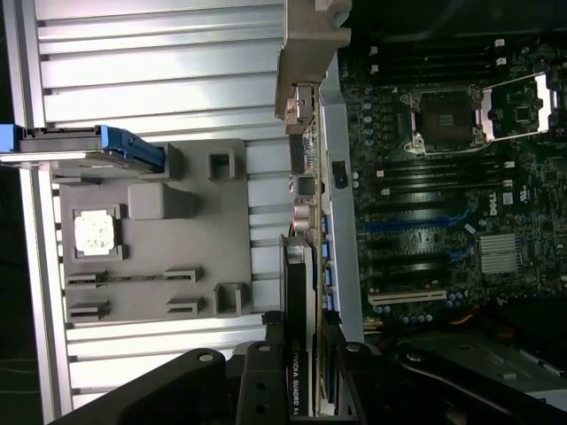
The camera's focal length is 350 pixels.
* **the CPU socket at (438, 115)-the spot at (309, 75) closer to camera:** spot at (309, 75)
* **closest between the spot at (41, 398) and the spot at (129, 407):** spot at (129, 407)
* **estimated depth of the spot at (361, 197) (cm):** 39.9
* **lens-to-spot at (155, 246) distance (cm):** 41.1
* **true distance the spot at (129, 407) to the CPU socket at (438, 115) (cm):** 41.7
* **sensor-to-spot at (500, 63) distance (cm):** 38.2
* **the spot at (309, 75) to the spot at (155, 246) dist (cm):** 32.7
